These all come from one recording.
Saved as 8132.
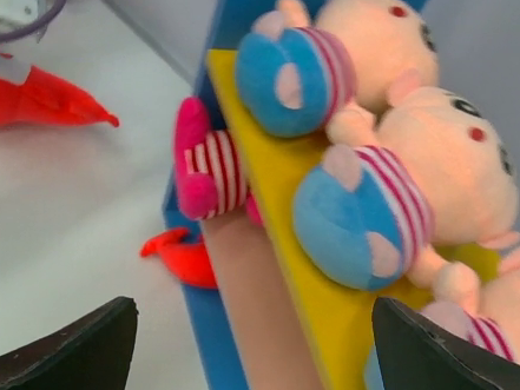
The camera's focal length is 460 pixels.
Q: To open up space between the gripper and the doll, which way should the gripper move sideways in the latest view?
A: left
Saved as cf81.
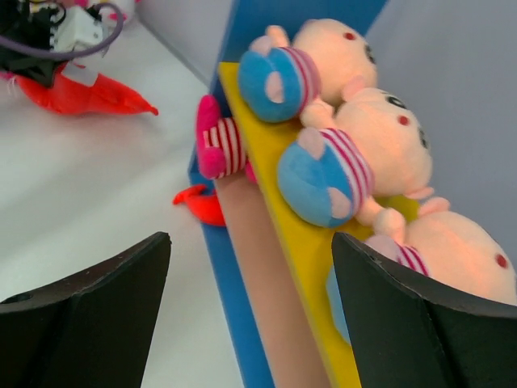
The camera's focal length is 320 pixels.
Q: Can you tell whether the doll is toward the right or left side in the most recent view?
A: right
